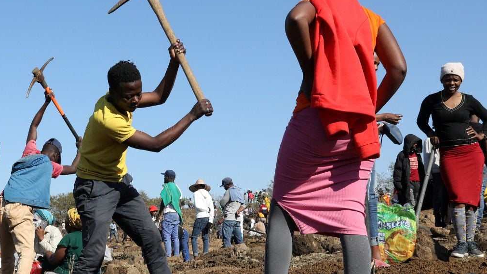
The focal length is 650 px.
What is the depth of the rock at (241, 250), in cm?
1135.9
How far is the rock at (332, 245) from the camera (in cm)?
839.1
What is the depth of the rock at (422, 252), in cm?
658.6
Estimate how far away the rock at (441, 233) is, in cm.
918.8
